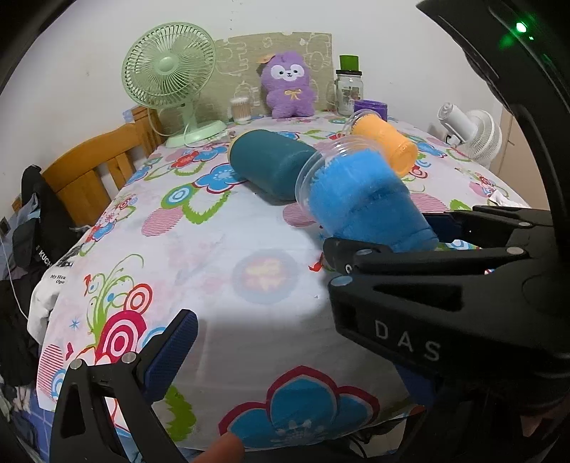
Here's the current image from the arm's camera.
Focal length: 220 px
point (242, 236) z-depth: 183 mm.
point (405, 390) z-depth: 86 mm.
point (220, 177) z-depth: 275 mm.
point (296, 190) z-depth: 150 mm.
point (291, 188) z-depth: 195 mm.
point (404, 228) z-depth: 100 mm.
